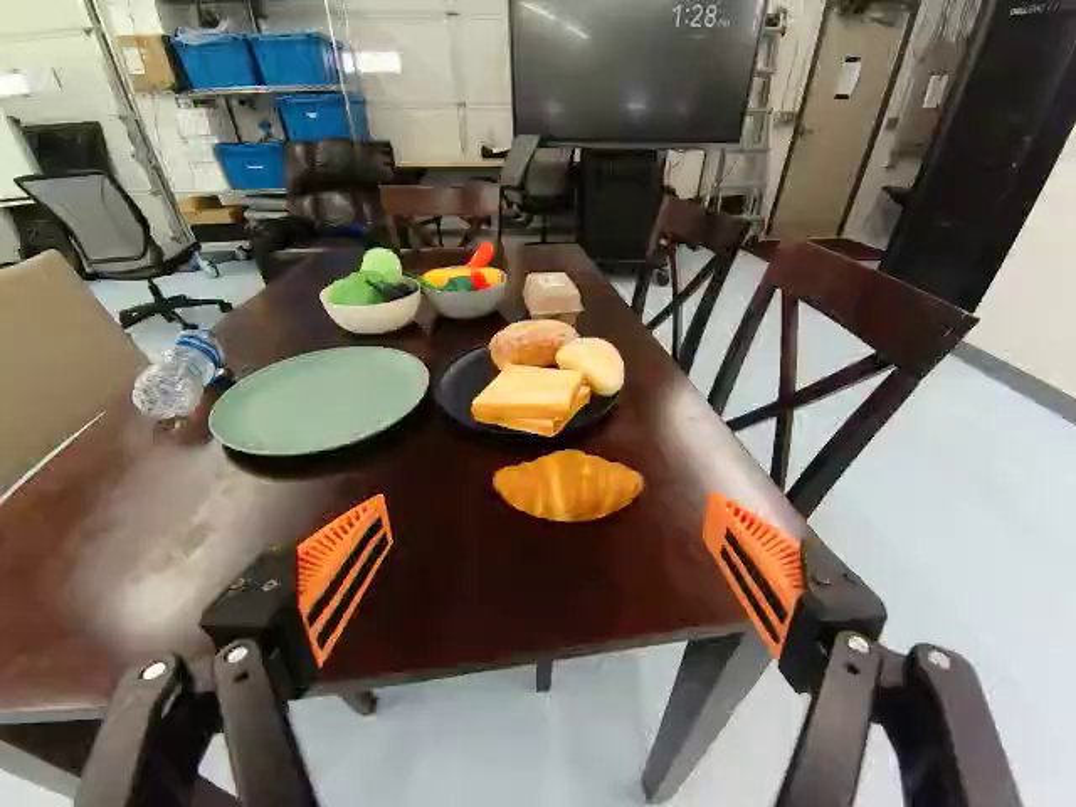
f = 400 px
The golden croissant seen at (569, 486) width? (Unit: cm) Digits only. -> 6.3
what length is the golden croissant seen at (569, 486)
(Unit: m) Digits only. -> 0.141
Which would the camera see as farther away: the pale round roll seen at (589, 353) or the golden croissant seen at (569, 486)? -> pale round roll
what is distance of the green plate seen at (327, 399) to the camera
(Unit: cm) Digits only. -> 52.0
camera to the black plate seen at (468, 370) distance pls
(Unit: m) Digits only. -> 0.590
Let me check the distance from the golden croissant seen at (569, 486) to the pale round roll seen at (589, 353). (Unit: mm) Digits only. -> 232
